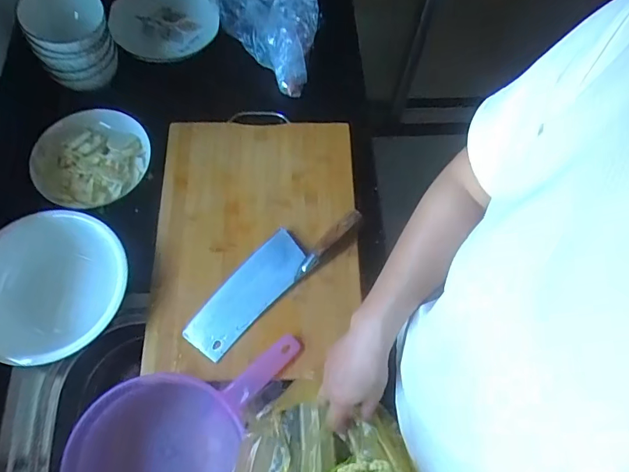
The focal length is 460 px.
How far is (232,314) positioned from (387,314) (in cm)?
22.5

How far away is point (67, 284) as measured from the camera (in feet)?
2.014

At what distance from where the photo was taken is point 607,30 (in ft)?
0.845

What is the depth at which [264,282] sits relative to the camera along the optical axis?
2.063ft

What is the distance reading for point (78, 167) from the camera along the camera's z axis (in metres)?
0.665

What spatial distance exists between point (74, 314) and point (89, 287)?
1.55 inches

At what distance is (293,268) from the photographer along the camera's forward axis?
0.639 metres

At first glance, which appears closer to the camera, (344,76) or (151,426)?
(151,426)

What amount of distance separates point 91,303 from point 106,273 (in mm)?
44

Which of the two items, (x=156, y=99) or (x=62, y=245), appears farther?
(x=156, y=99)

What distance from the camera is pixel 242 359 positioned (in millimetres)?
598

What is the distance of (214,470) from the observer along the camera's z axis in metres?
0.620

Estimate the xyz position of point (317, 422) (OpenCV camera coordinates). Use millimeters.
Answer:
(4, 233, 580)

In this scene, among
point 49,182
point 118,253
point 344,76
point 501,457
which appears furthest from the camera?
point 344,76

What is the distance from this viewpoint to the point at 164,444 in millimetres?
605

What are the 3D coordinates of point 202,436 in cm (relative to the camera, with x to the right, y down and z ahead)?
(-15.0, 26.9, 62.2)

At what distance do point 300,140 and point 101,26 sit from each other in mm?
331

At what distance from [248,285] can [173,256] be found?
11.4cm

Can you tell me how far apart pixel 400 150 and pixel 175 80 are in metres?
0.452

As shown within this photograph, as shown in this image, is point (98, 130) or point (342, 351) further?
point (98, 130)

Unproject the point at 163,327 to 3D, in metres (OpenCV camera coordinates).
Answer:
(-0.195, 0.118, 0.601)

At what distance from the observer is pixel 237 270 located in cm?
63.6

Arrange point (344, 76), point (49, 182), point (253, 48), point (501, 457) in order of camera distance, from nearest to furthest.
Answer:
point (501, 457) → point (49, 182) → point (253, 48) → point (344, 76)
